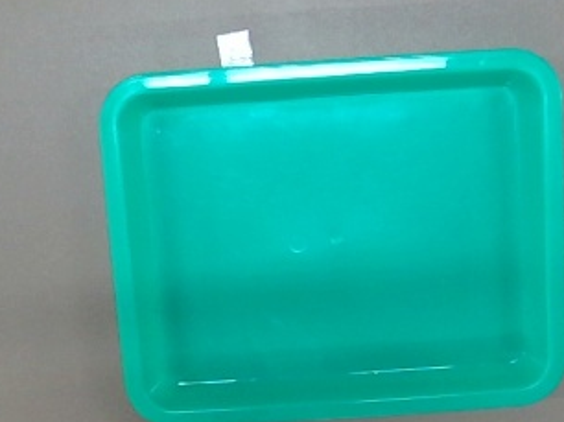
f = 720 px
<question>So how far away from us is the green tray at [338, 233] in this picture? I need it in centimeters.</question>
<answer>54.9</answer>
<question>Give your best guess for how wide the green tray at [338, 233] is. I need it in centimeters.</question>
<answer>32.9</answer>
